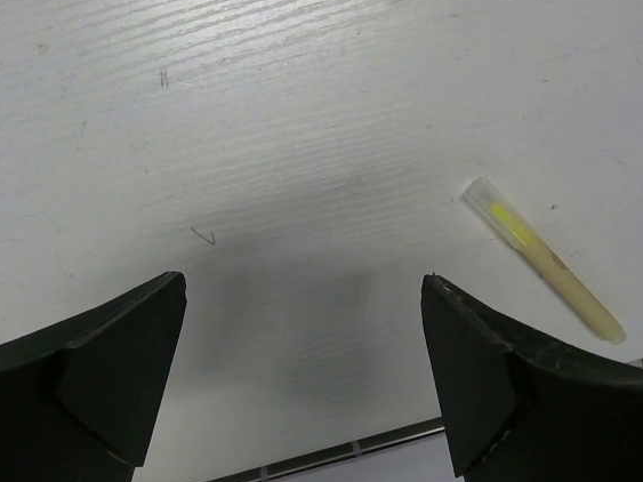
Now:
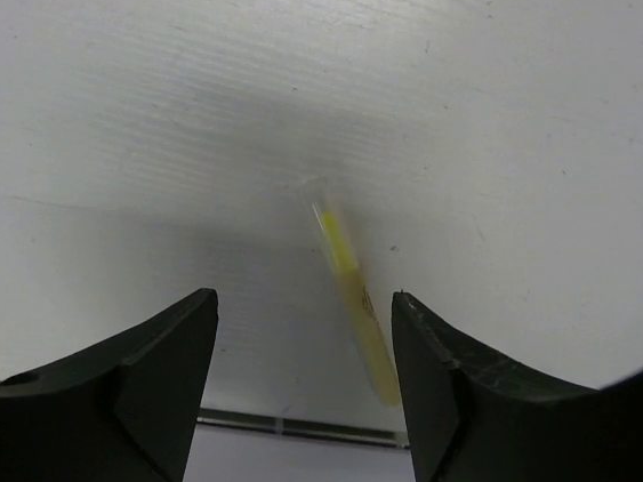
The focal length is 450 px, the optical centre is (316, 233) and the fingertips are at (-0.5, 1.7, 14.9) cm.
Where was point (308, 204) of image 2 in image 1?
[476, 204]
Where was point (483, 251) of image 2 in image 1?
[629, 174]
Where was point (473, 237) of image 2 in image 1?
[614, 166]
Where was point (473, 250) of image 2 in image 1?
[620, 177]
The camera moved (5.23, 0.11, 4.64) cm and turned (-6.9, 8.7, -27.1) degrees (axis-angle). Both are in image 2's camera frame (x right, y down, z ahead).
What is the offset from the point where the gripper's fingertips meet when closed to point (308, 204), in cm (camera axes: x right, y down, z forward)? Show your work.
Same point in image 1: (476, 204)
Lens distortion: small
With the camera's turn undone = (476, 204) rotated by (6.9, -8.7, 27.1) degrees = (414, 212)
Parallax in x = 414 − 308 = 106 px
Pixels from centre = 414 − 316 = 98 px
Depth = (focal length × move right − pixels from centre × move ahead) ÷ parallax = (450 × 5.23 − 98 × 4.64) ÷ 106 = (2353.5 − 454.72) ÷ 106 = 1898.78 ÷ 106 = 17.9 cm
Right of the camera = (x − centre x) × depth ÷ focal length = (308 − 316) × 17.9 ÷ 450 = -0.3 cm
Down from the camera = (y − centre y) × depth ÷ focal length = (204 − 233) × 17.9 ÷ 450 = -1.2 cm
From the fingertips = (right, down, depth) − fingertips = (-0.3, -1.2, 17.9) − (-0.5, 1.7, 14.9) = (0.2, -2.9, 3.0) cm
Would the fingertips close on that exact spot? no
